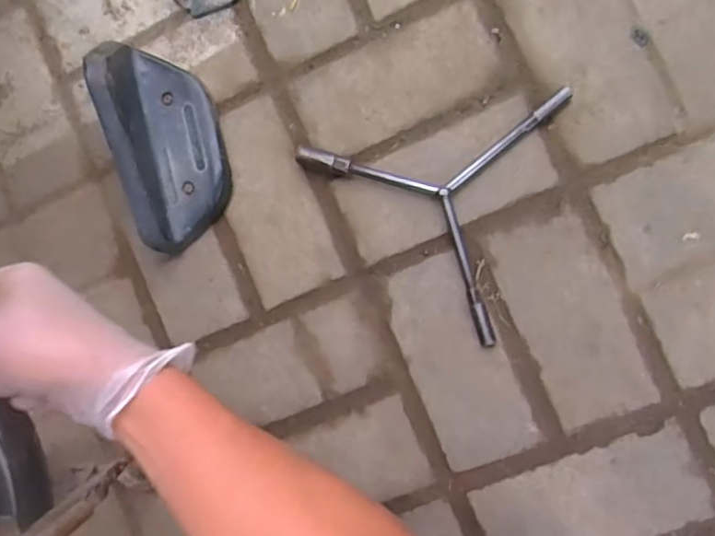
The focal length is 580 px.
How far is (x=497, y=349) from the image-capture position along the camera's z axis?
50.6 centimetres

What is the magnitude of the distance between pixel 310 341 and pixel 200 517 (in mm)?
260

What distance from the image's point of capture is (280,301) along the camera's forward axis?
21.08 inches

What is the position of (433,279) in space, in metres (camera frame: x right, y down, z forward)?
(0.066, 0.010, 0.515)

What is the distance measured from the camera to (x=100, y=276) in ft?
1.85

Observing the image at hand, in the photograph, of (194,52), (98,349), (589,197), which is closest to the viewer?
(98,349)

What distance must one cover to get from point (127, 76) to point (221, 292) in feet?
0.71

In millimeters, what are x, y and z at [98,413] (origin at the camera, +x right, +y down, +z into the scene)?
(-135, 76, 299)

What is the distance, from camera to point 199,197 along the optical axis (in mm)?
528

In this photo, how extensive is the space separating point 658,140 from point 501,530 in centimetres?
35.2

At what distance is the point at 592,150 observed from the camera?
494 mm

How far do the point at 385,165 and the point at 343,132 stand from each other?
1.93 inches

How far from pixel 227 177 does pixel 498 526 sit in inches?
15.35

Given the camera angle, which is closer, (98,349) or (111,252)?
(98,349)

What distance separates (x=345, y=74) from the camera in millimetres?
527

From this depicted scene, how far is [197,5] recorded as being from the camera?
1.787ft

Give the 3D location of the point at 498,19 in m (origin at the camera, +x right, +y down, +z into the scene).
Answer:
(0.122, -0.214, 0.509)

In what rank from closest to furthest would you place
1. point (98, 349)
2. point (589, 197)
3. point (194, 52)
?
point (98, 349)
point (589, 197)
point (194, 52)

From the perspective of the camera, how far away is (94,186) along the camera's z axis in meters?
0.57

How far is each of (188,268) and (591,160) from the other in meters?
0.37

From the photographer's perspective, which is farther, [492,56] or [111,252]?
[111,252]

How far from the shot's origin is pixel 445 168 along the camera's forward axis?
1.672ft

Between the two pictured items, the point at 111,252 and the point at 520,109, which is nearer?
the point at 520,109
